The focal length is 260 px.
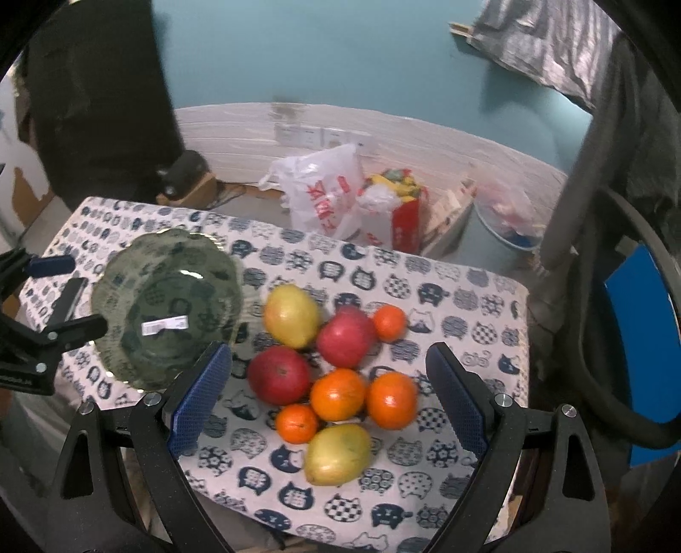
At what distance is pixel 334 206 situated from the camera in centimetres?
79.8

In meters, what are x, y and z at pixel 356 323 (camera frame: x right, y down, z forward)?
(0.030, 0.055, 0.293)

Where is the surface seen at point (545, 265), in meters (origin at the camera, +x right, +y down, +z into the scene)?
(0.530, -0.024, 0.483)

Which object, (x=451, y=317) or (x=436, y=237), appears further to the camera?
(x=436, y=237)

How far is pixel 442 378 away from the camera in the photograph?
3.74 inches

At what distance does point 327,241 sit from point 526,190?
72.8 cm

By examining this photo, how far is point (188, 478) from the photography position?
0.204m

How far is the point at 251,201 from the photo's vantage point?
1054mm

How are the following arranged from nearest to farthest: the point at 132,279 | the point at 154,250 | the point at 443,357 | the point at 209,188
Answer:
the point at 443,357
the point at 132,279
the point at 154,250
the point at 209,188

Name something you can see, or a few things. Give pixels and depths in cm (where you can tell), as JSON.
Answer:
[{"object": "cat-print tablecloth", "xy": [447, 297], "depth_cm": 35.6}, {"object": "scalloped green glass plate", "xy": [165, 306]}]

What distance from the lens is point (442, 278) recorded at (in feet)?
1.204

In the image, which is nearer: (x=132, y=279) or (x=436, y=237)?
(x=132, y=279)

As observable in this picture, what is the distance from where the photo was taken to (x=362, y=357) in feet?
0.948

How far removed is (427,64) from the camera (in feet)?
1.617

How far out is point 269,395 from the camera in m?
0.258

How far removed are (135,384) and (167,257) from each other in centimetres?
21.1

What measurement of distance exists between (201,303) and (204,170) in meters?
0.898

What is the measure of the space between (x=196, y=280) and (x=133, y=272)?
0.364 feet
